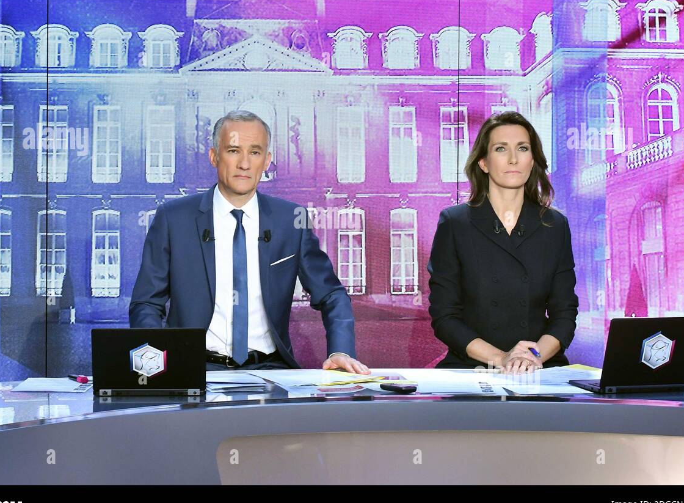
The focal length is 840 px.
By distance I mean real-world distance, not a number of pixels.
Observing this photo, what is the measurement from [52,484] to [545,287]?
85.7 inches

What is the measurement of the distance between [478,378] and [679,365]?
1.78 ft

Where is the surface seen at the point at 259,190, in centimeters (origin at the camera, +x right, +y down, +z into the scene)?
(-46, -34, 468)

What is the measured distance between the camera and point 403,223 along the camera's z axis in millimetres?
4760

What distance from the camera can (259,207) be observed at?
11.7 feet

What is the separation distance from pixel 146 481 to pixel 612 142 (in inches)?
146

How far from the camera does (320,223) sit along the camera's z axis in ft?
15.5

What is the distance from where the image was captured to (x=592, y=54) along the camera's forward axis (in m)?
4.81

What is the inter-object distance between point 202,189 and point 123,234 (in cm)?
51

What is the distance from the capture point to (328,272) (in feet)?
11.8

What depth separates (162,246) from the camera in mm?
3450

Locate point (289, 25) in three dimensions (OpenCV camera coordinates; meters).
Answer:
(-0.29, -1.26, 4.69)

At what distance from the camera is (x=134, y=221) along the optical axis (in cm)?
466

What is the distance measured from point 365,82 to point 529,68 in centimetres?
93

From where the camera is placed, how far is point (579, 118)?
188 inches

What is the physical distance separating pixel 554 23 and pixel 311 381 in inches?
128

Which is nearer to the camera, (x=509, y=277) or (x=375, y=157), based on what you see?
(x=509, y=277)

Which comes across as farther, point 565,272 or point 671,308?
point 671,308

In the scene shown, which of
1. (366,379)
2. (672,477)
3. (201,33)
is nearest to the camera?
(672,477)

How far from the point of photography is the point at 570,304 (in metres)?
3.36

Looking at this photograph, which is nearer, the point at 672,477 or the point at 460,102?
the point at 672,477

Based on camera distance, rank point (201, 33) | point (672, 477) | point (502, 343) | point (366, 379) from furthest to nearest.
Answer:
point (201, 33) > point (502, 343) > point (366, 379) > point (672, 477)

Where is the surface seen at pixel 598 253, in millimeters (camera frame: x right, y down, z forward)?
(1462, 10, 4820)
